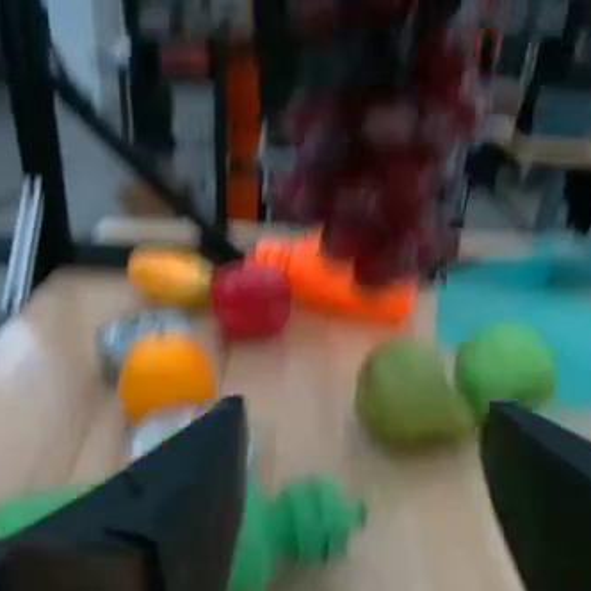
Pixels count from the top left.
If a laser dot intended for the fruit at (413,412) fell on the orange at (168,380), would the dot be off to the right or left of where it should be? left
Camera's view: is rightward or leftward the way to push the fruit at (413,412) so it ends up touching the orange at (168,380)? leftward
